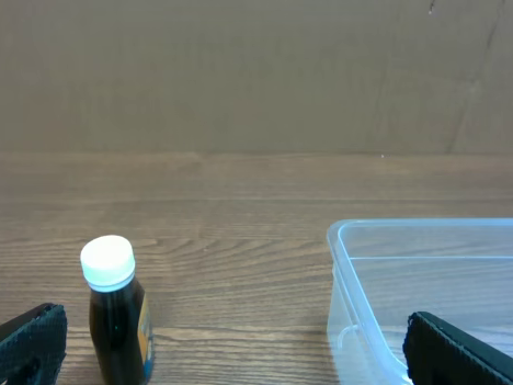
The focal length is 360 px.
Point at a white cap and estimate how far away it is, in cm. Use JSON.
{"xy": [107, 261], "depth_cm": 20.1}
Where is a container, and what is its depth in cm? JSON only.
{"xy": [488, 272], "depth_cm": 29.5}
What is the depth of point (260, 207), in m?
0.461
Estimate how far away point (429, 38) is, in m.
0.521
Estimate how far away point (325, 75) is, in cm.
54.6
